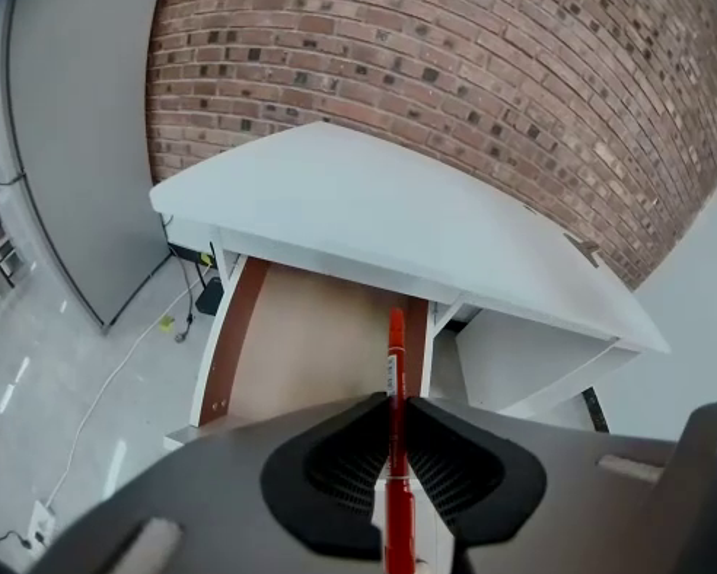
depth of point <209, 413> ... 9.7 in
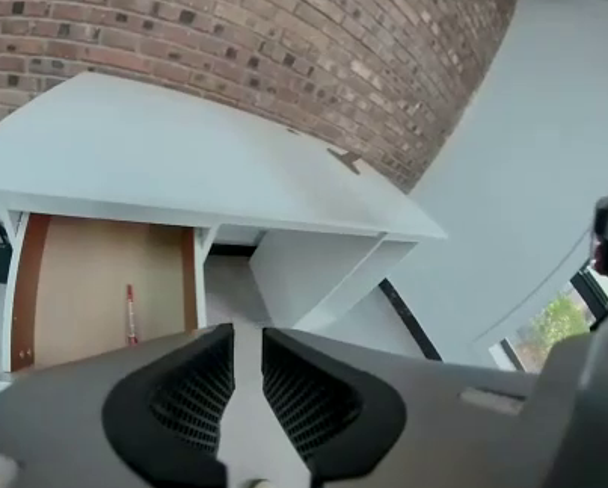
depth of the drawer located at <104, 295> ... 12.2 in
